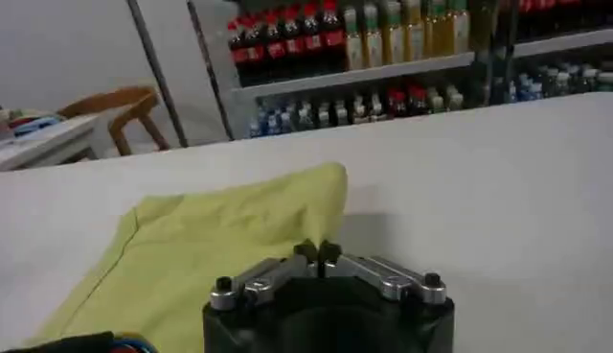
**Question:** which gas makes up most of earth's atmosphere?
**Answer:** Nitrogen

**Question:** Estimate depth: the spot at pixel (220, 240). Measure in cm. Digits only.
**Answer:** 30.0

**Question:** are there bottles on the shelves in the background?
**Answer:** Yes, there are rows of bottles on the shelves.

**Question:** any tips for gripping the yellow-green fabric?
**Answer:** Pinch it firmly near an edge and move slowly so it doesn't slip or bunch up.

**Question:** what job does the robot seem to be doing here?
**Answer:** Lifting or folding a cloth

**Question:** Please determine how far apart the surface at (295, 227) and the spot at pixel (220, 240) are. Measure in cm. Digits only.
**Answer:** 7.6

